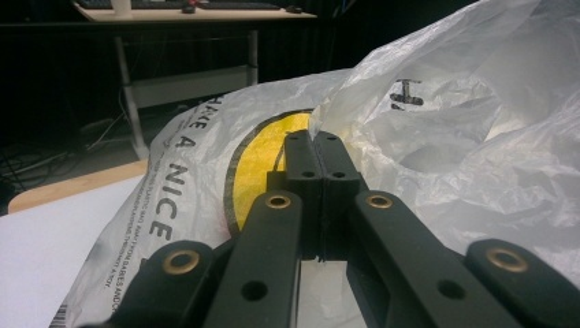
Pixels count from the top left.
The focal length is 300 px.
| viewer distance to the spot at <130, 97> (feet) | 5.3 |
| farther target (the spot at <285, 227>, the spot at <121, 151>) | spot at <121, 151> |
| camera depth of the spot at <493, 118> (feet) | 0.5 |
